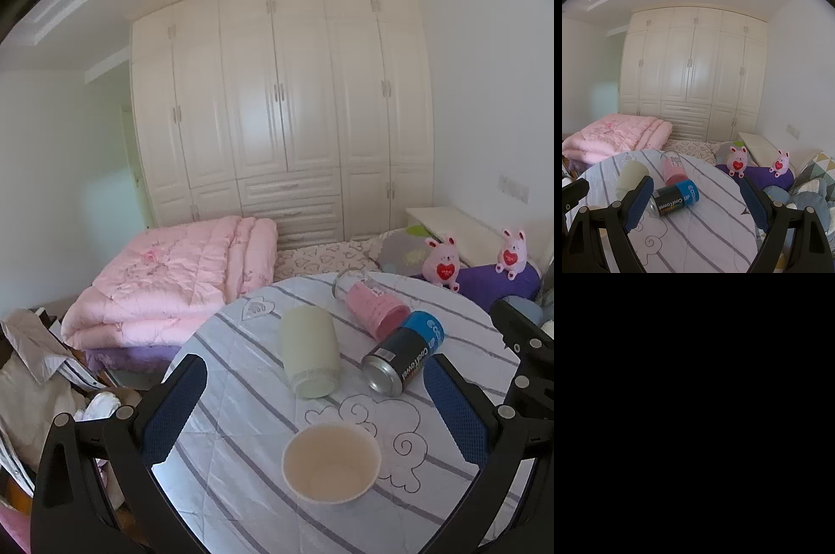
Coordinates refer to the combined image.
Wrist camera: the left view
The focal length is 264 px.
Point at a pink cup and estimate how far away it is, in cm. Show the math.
Position in the image: (372, 307)
Edges: (353, 314), (382, 288)
Size in pixels = √((382 - 353)² + (314 - 288)²) = 39 px
Actual size ≈ 5.7 cm
Depth = focal length · actual size / size in pixels = 264 · 5.7 / 39 = 38.6 cm
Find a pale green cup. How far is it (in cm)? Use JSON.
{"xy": [309, 352], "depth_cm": 29.7}
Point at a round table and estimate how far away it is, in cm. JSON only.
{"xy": [243, 426], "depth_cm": 26.9}
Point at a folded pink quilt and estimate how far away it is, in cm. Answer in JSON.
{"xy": [170, 294], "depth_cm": 82.2}
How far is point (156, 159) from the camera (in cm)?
163.8
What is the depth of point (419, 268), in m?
1.11
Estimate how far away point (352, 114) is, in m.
1.63
